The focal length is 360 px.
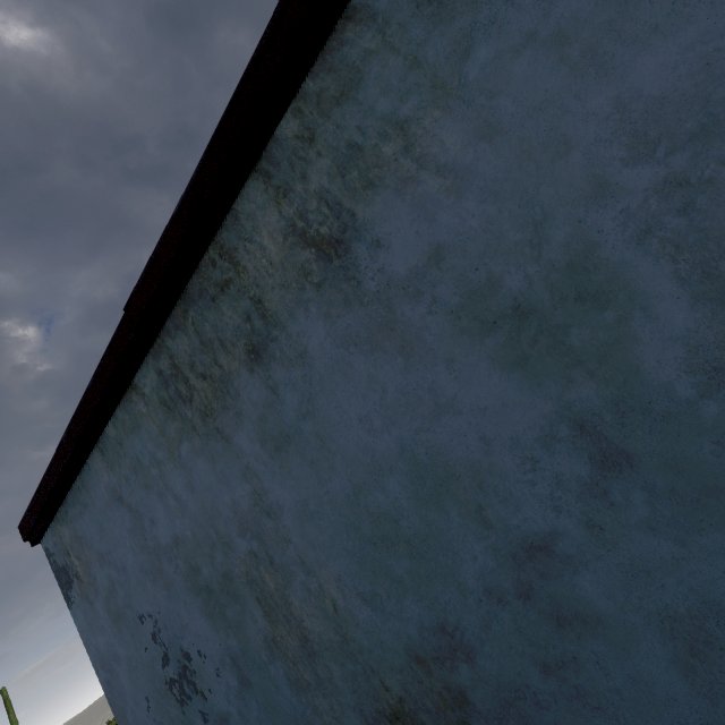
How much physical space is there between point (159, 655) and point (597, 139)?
399 cm

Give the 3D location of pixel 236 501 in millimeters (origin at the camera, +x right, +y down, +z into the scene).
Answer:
(-749, 822, 2148)

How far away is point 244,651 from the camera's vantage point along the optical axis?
2229mm

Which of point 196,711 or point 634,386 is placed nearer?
point 634,386

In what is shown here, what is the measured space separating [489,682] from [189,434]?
6.60 ft

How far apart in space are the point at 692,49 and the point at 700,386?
98 centimetres

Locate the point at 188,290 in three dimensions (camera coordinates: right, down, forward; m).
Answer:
(-1.05, -0.44, 2.20)

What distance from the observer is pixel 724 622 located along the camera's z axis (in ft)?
3.66

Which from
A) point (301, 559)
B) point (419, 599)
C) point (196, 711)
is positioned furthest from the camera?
point (196, 711)

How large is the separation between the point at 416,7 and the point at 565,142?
0.82m

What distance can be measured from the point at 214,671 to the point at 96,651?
5.50ft

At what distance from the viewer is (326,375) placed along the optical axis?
1.76 metres

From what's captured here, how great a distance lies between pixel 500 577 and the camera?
143cm

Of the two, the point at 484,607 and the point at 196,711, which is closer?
the point at 484,607

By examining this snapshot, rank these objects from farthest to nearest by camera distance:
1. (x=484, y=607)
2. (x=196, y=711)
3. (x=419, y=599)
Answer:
(x=196, y=711) → (x=419, y=599) → (x=484, y=607)

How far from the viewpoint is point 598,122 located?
116 centimetres

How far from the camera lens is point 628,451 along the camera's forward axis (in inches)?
47.1

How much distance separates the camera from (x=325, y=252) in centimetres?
170

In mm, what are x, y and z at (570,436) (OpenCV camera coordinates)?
(731, 261, 1274)

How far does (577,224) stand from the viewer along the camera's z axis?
47.8 inches

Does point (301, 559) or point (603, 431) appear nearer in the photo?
point (603, 431)

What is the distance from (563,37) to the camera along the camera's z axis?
119 cm

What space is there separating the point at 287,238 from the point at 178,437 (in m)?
1.50
